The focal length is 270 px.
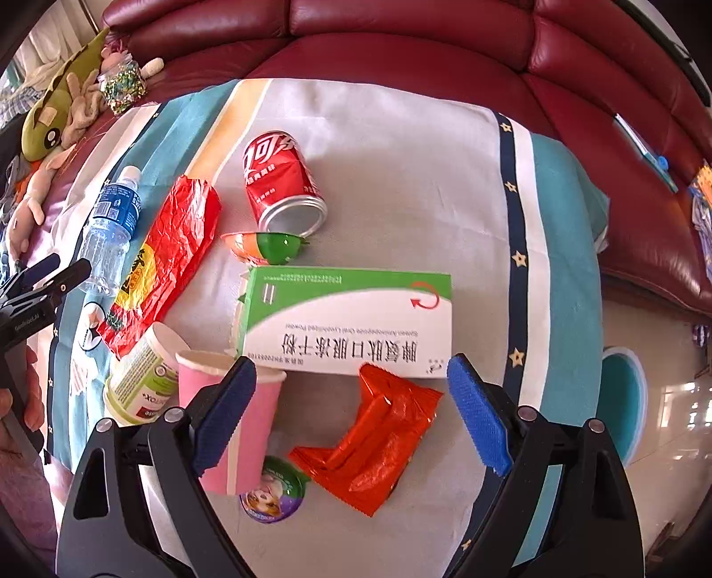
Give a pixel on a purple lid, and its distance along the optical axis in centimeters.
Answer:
(272, 494), 14.9 centimeters

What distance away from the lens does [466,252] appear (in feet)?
0.732

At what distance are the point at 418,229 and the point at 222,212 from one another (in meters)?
0.190

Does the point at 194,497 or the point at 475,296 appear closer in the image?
the point at 194,497

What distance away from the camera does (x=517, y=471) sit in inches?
1.85

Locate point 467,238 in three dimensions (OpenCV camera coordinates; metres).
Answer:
(0.103, -0.043, 0.227)

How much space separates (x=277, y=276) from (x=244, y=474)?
0.448ft

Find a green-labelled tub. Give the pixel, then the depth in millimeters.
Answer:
(138, 378), 151 millimeters

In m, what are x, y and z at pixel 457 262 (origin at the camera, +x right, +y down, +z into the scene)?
(0.090, -0.021, 0.221)

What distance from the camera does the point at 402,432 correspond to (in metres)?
0.162

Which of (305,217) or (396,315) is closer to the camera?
(396,315)

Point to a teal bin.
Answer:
(623,400)

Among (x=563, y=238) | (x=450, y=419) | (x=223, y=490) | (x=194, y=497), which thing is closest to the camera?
(x=194, y=497)

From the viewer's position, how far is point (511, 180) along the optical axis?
0.821 feet

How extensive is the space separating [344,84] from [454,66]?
0.383m

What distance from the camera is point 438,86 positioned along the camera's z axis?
1.363 ft

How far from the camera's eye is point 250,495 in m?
0.148

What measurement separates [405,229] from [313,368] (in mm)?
140

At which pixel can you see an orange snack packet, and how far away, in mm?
(378, 445), 160 mm

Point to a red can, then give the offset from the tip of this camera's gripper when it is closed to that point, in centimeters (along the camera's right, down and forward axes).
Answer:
(281, 182), offset (-5.5, -11.5, 6.3)

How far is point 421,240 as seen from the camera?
0.228 m

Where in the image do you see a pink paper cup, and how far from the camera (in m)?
(256,422), 0.138 m

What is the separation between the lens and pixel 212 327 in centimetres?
21.1
